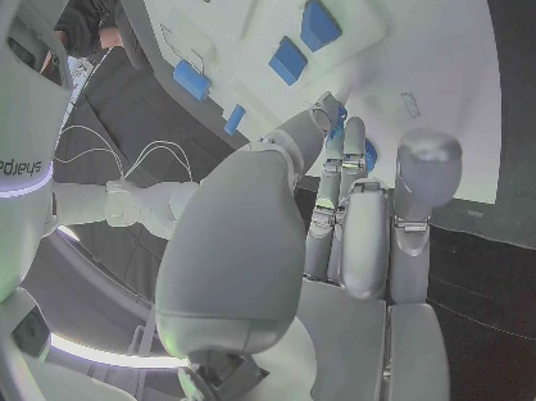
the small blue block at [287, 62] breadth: 0.020 metres
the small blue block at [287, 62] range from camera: 0.108 metres
